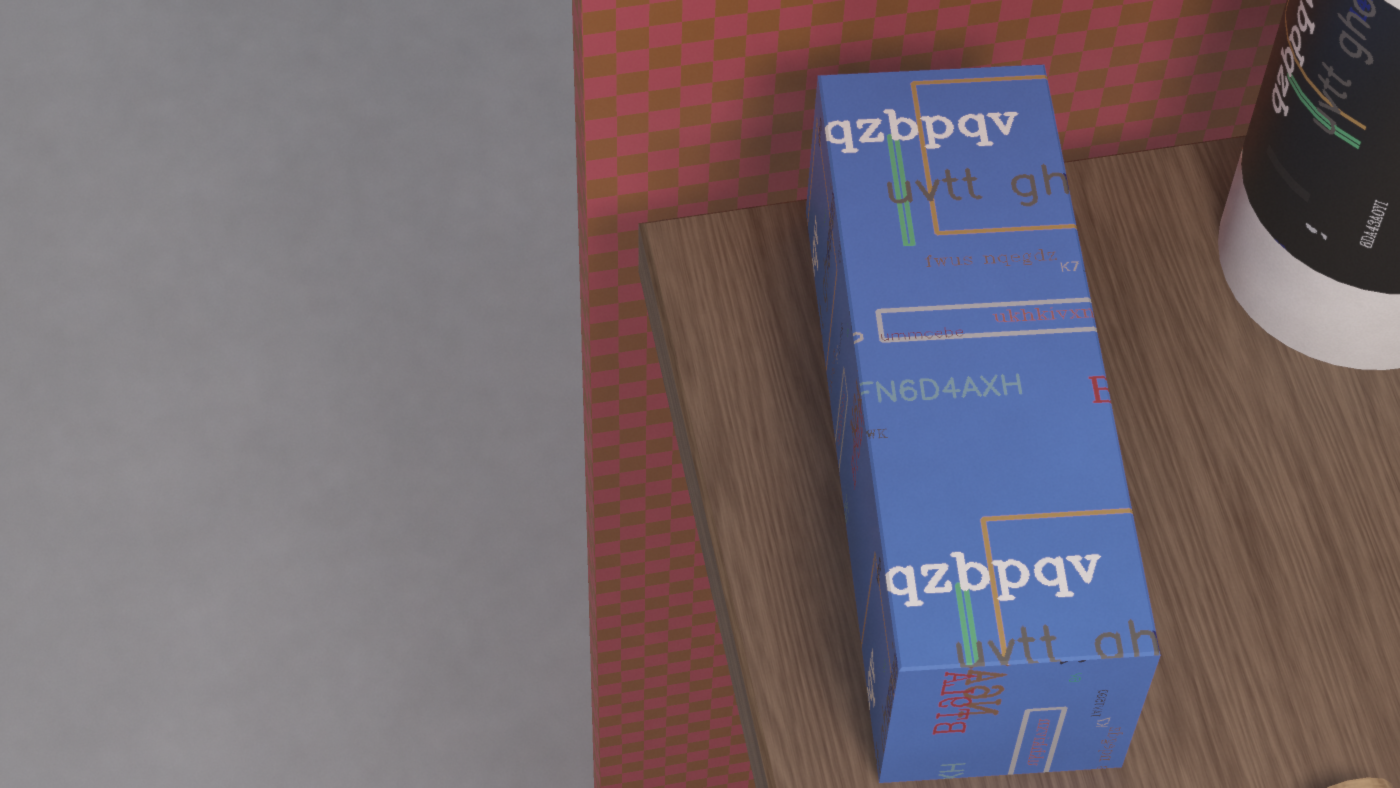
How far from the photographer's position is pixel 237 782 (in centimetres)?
163.8

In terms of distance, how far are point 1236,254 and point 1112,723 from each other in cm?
17.9

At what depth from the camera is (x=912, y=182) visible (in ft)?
2.582

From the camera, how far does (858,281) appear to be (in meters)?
0.767

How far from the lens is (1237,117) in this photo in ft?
3.139

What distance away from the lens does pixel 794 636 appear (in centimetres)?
78.1

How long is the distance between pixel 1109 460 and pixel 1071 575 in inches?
1.51

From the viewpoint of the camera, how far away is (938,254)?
773mm

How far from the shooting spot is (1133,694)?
72.2 cm

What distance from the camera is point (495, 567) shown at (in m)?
1.724

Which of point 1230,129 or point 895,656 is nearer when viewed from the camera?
point 895,656

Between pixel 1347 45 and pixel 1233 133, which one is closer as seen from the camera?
pixel 1347 45

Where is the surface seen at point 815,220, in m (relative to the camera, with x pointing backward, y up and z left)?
(-0.839, 0.054, -0.036)

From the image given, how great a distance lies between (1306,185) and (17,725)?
1.086m

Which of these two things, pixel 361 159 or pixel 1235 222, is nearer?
pixel 1235 222

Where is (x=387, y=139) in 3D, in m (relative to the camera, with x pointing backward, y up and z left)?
(-1.914, 0.180, 0.222)

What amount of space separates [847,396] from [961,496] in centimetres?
6.4

